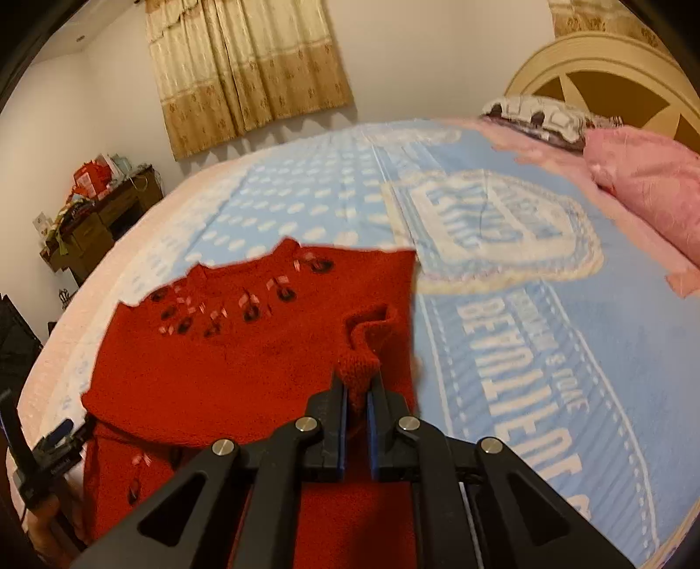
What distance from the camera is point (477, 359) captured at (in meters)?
0.17

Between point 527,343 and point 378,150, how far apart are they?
1.946 feet

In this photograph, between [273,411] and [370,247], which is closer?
[273,411]

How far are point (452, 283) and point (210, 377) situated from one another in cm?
22.6

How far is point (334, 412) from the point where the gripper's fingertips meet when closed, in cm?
5.1

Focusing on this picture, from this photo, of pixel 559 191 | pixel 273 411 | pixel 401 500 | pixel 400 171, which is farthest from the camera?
pixel 400 171

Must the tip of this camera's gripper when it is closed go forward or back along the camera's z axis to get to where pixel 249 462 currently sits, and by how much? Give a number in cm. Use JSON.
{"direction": "back", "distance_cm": 7.0}

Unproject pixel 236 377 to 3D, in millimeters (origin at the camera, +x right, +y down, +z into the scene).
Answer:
(-89, 58, 184)

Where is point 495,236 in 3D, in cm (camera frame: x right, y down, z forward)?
(16.4, -7.4, 27.2)

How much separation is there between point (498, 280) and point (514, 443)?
15.2 centimetres

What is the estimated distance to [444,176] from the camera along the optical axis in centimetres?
41.1

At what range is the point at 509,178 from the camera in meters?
0.38

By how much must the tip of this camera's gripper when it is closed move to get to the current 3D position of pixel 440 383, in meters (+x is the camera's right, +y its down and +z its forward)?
(0.057, 0.019, 0.040)

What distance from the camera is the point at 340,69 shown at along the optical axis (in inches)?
52.53

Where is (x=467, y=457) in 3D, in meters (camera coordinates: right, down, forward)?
(0.032, 0.044, 0.061)

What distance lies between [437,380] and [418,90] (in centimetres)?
207.9

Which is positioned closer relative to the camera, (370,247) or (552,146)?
(370,247)

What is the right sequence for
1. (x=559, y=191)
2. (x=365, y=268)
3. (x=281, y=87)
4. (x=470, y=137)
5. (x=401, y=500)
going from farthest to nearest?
1. (x=281, y=87)
2. (x=470, y=137)
3. (x=559, y=191)
4. (x=365, y=268)
5. (x=401, y=500)

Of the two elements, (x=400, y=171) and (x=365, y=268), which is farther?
(x=400, y=171)

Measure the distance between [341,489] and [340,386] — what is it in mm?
74

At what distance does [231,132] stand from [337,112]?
806mm

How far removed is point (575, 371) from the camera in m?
0.14

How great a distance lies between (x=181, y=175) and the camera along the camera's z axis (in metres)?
1.79

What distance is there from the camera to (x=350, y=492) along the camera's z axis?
116 millimetres

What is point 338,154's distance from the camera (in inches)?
25.20

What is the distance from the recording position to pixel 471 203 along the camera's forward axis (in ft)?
1.09

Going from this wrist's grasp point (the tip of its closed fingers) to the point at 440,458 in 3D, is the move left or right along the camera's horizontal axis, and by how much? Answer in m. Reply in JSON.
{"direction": "right", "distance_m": 0.021}
